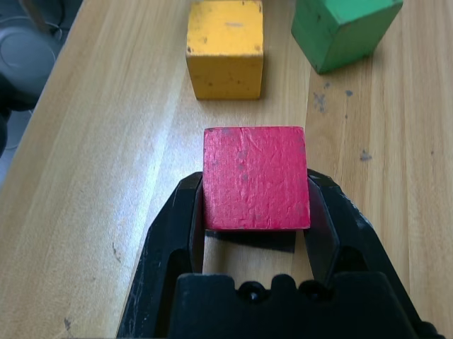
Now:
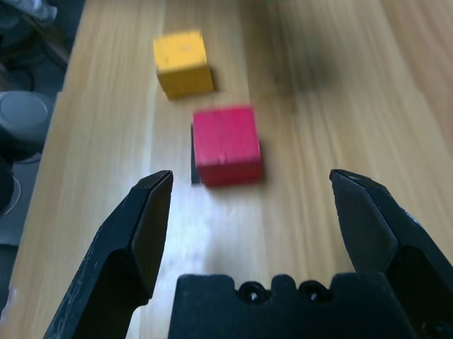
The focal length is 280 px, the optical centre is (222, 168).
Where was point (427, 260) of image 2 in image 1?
on the gripper
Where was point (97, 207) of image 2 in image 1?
[72, 235]
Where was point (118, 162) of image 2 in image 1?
[112, 173]
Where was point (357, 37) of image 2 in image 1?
out of view
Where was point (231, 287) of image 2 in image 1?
on the gripper
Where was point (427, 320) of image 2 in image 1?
on the gripper
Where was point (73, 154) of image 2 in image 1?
[56, 148]
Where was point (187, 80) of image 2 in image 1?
[228, 76]
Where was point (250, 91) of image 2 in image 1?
[312, 106]
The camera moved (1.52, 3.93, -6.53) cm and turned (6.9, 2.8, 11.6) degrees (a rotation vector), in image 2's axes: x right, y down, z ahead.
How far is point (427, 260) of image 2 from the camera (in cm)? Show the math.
Match in image 1: it moves with the camera, so can't triangulate
Depth by eye ≈ 7.1 cm
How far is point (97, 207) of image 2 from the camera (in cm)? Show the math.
Match in image 1: (72, 235)
Lens distortion: small
With the camera's turn undone = (72, 235) rotated by (-6.9, -2.8, -11.6) degrees = (68, 307)
Disparity in y = 307 - 207 = 100 px
Pixels from centre = 307 - 168 = 139 px
Depth = (focal length * move down - pixels from centre * move ahead) / disparity = (280 * 3.93 - 139 * (-6.53)) / 100 = (1100.4 - (-907.67)) / 100 = 2008.07 / 100 = 20.1 cm
